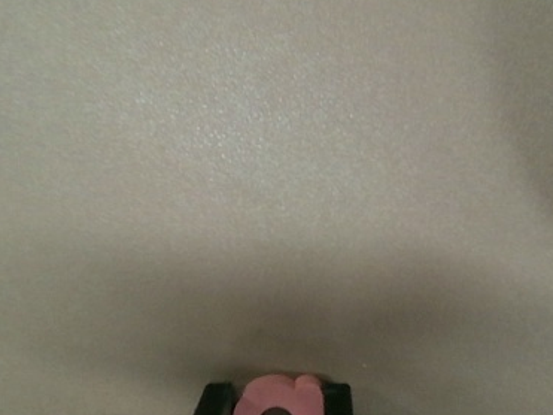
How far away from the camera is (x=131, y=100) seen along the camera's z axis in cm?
16.2

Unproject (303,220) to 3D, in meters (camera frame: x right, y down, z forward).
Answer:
(0.008, 0.003, 0.160)

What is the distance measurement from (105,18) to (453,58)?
9.8 centimetres

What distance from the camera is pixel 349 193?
0.16 metres

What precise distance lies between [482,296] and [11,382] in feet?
0.43

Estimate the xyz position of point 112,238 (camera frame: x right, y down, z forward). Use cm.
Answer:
(-4.5, 0.8, 16.2)

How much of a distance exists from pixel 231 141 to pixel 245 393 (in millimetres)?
67

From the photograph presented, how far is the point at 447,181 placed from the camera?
0.16 metres

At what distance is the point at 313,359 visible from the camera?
0.16 m

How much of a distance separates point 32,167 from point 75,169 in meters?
0.01

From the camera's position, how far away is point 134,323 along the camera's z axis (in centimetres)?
16.2

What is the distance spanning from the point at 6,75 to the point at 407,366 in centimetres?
13.7

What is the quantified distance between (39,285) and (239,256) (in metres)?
0.06

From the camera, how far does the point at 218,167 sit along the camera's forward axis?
0.16 m

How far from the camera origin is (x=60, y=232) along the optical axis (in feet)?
0.53

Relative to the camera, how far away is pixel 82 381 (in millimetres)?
162

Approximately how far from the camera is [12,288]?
0.535ft

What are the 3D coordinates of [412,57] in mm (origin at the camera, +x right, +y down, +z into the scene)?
(38, -42, 159)
